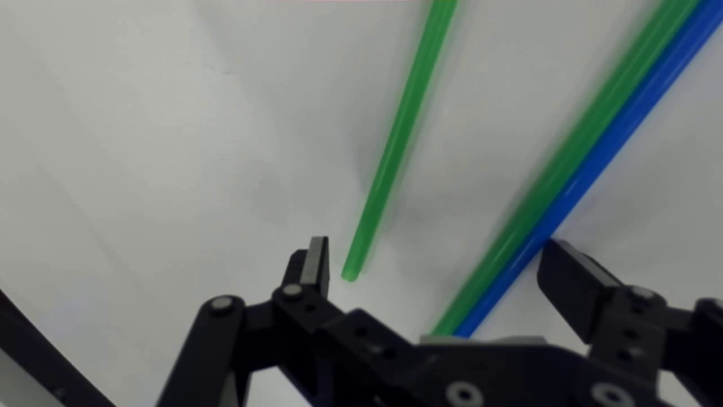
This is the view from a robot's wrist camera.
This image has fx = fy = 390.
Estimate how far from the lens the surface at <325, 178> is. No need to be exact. 0.17 metres
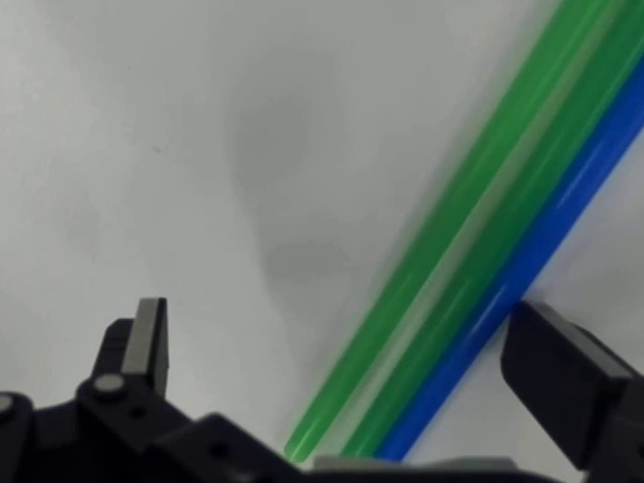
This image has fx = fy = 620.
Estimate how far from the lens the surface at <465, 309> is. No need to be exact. 0.17 metres
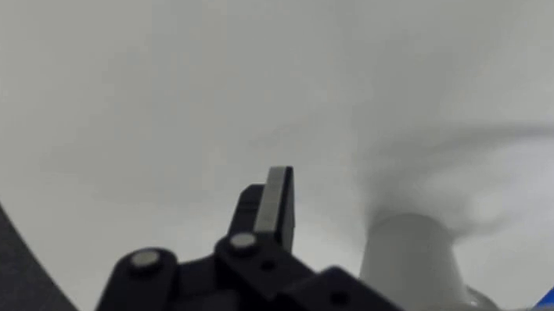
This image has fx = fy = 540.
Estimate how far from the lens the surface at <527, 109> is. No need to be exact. 0.32 metres
